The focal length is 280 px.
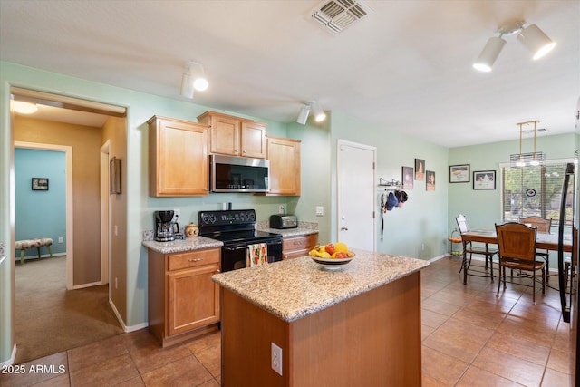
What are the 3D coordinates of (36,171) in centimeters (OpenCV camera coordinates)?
(-552, -47, 607)

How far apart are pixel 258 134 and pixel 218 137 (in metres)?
0.53

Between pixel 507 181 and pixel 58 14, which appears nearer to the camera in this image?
pixel 58 14

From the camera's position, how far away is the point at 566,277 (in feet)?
11.6

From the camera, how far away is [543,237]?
12.8 feet

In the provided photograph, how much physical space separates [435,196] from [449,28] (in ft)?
15.0

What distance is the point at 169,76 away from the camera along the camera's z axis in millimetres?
2502

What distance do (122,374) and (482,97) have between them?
14.2ft

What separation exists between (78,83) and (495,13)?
10.7 feet

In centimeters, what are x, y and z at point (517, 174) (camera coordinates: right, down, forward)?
(436, -37, 534)

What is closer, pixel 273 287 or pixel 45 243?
pixel 273 287

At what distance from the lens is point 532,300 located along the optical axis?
3.52m

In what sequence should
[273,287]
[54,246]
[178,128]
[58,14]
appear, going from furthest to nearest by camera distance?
[54,246], [178,128], [58,14], [273,287]

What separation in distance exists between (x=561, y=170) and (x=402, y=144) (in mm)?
2784

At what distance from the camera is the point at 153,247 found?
2.60m

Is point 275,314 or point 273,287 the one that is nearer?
point 275,314

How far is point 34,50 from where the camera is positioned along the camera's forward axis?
206 centimetres

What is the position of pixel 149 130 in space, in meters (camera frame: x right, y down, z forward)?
(-1.46, -0.66, 2.91)

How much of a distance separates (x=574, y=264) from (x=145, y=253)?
3.28 metres

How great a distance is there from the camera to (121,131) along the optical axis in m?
3.04

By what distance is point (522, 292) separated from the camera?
3840 mm

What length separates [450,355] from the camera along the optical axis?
2.39 m

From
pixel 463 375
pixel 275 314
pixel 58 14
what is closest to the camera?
pixel 275 314
